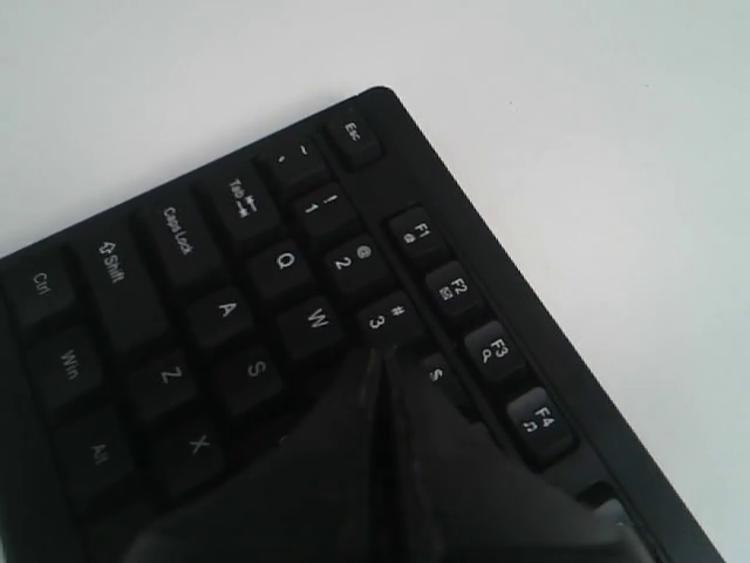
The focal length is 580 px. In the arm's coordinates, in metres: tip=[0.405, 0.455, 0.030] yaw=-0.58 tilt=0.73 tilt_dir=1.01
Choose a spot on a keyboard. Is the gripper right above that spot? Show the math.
Keyboard: at (176, 329)
Spot straight below the gripper: (378, 436)
Gap right in the image ≈ -0.053 m
Gap up in the image ≈ 0.025 m
Image right, in the arm's axes = (cos(yaw), sin(yaw)) = (cos(-0.58), sin(-0.58)) = (0.836, -0.548)
Image up, in the arm's axes = (-sin(yaw), cos(yaw)) = (0.548, 0.836)
Move = gap right × image right + gap up × image up = -0.053 × (0.836, -0.548) + 0.025 × (0.548, 0.836) = (-0.031, 0.050) m
Goal = tip + move = (0.405, 0.455) + (-0.031, 0.050) = (0.374, 0.505) m
Length of the move = √((-0.031)² + 0.050²) = 0.059 m
Lined up (within 0.02 m)? 0.059 ≥ 0.02, so no
